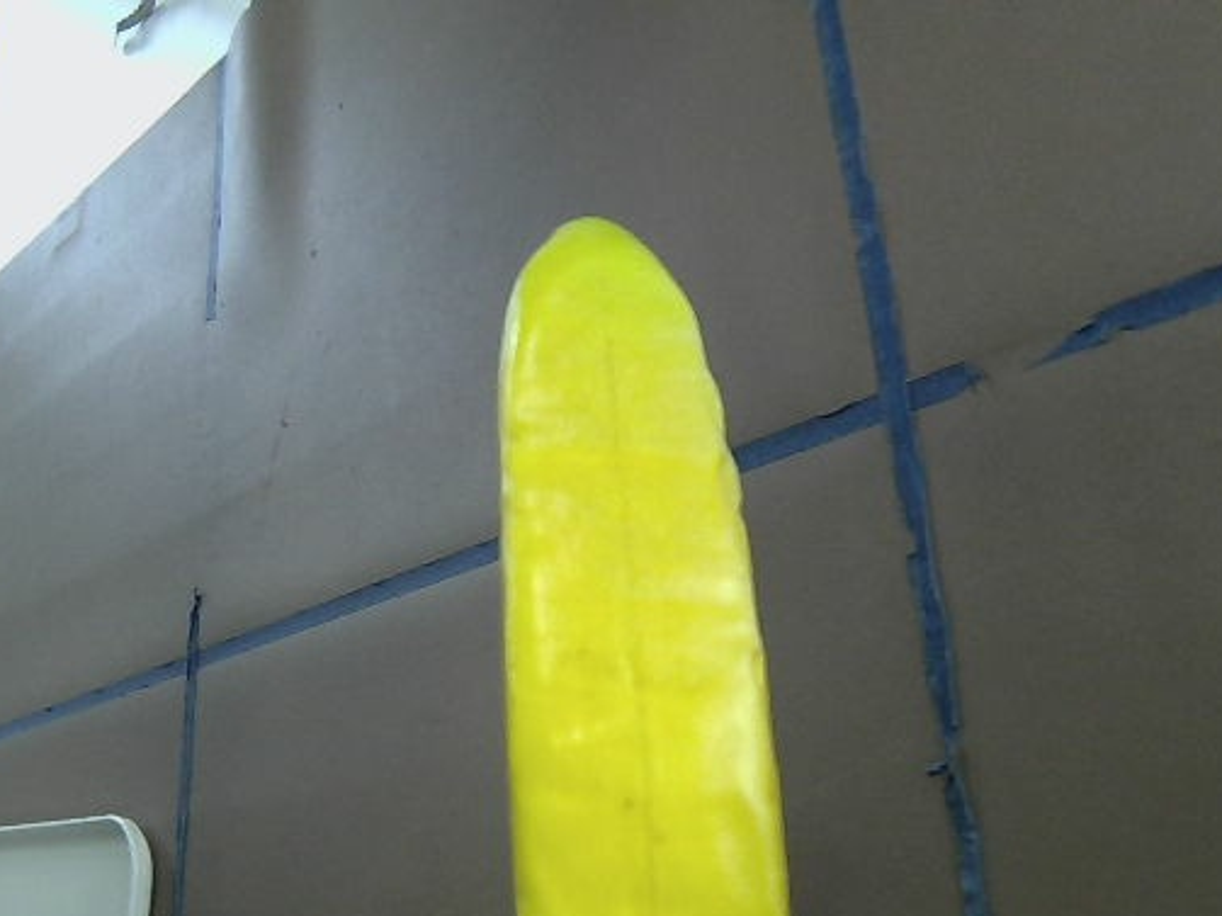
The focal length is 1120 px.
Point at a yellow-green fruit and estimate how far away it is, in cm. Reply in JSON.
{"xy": [649, 863], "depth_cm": 11.8}
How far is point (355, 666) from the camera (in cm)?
49.9
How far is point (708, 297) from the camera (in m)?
0.41
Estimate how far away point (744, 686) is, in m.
0.12
